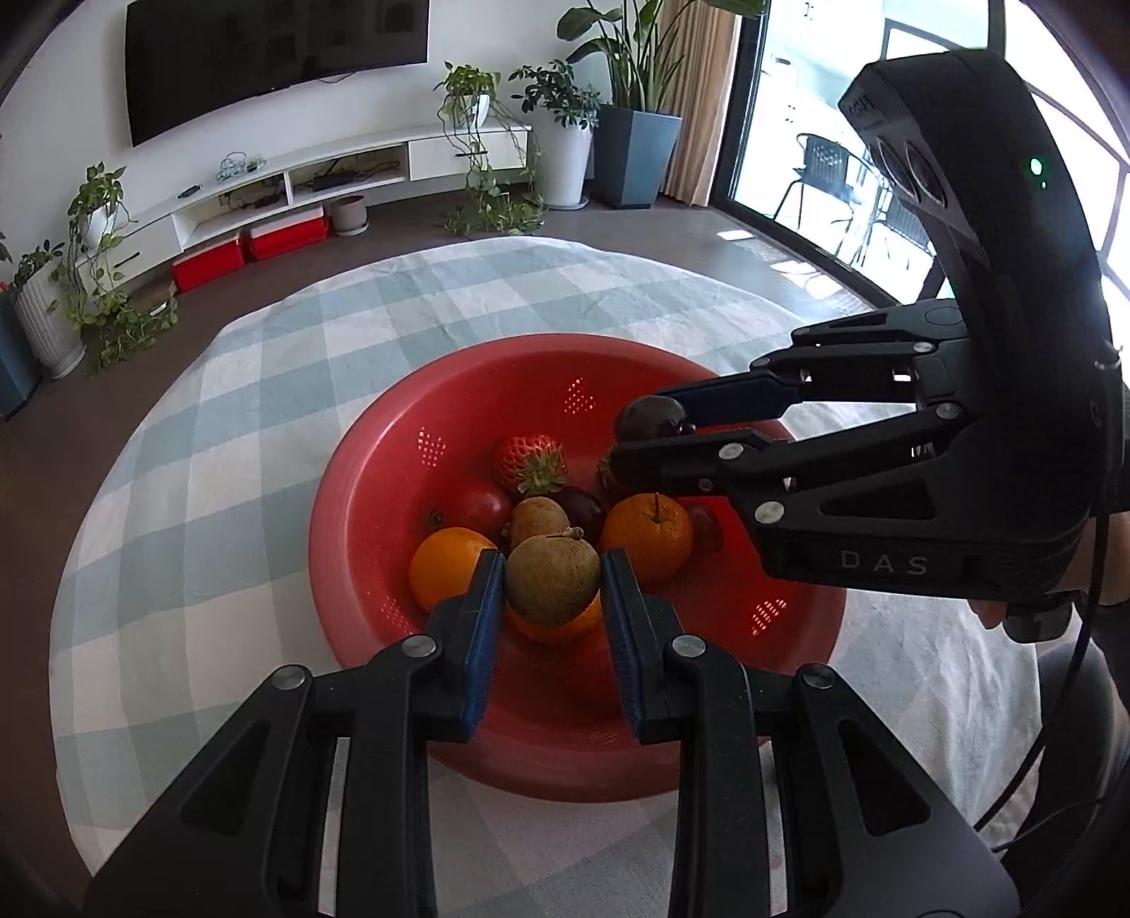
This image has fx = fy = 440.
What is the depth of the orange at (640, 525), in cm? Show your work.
Actual size ≈ 3.7 cm
Edge pixels: (618, 503), (681, 565)
Size in the image = sqrt((681 - 618)^2 + (565 - 503)^2) = 88 px
Depth = focal length * actual size / size in the image = 440 * 3.7 / 88 = 18.5 cm
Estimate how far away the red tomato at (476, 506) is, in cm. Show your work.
Actual size ≈ 3.2 cm
Edge pixels: (440, 496), (510, 517)
Size in the image = sqrt((510 - 440)^2 + (517 - 496)^2) = 73 px
Depth = focal length * actual size / size in the image = 440 * 3.2 / 73 = 19.3 cm
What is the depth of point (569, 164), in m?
1.684
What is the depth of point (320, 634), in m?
0.156
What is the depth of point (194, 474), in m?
0.198
